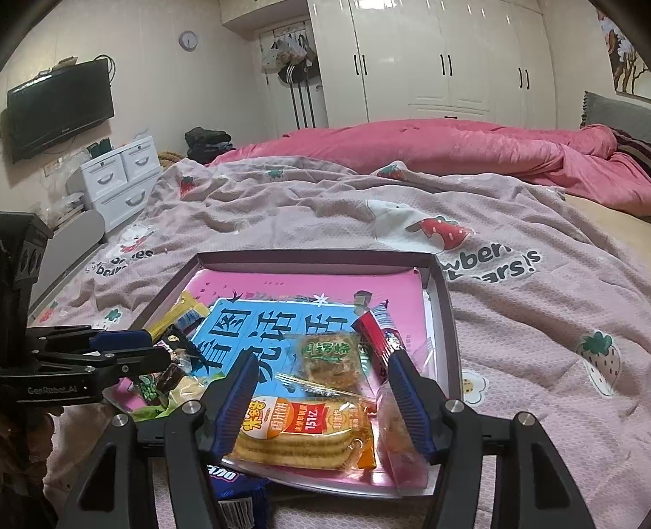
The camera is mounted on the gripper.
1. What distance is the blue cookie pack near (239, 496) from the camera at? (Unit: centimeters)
8.5cm
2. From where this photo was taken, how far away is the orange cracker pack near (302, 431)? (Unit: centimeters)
12.6cm
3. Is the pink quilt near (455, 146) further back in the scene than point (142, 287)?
yep
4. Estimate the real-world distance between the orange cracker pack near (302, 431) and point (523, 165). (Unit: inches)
32.1in
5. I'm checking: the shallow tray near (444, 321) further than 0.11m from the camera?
yep
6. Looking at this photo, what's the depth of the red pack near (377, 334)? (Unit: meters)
0.182m
